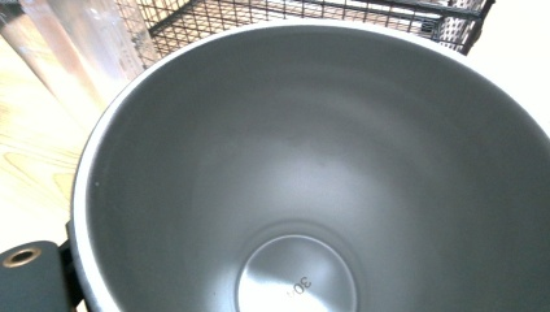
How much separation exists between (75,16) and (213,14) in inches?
10.30

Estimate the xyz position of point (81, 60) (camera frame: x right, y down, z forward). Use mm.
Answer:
(-106, -52, 153)

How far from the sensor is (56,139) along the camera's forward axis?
241mm

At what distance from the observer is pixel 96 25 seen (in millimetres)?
146

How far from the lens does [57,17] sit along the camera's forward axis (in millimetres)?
137

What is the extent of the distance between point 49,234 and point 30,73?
220 millimetres

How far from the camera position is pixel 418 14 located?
0.331m

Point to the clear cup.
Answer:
(78, 44)

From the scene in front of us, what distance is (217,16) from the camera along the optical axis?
0.370 meters

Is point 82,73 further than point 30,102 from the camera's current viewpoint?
No

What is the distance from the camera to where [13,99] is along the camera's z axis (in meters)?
0.280

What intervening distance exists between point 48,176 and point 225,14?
0.275m

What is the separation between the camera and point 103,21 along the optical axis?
0.483 ft

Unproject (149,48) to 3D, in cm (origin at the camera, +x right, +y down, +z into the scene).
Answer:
(-8.3, -7.1, 18.6)

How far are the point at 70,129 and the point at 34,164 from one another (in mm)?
40

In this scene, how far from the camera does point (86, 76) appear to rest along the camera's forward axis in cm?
15.9

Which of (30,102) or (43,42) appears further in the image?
(30,102)
